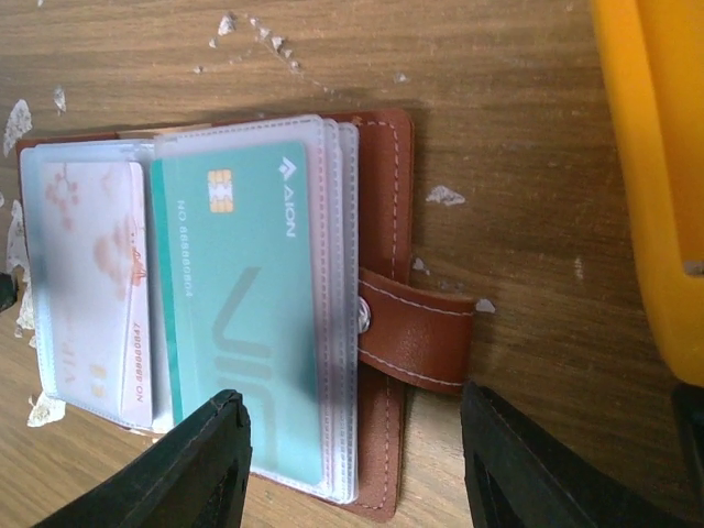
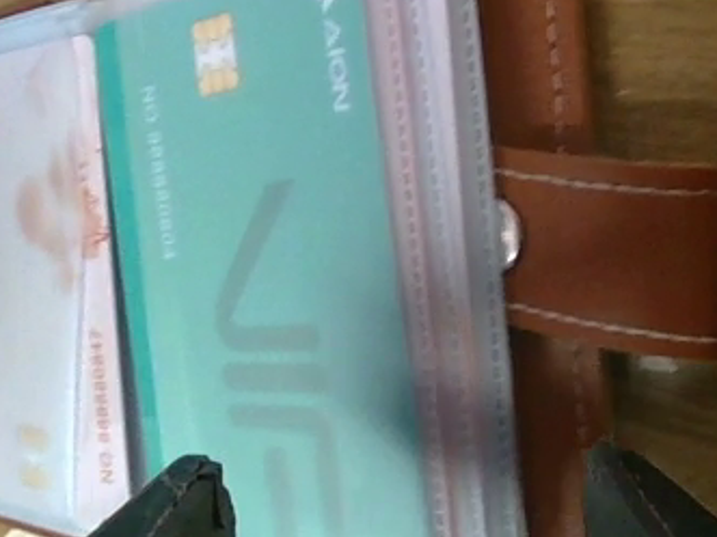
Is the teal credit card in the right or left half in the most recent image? left
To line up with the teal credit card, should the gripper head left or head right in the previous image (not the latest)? left
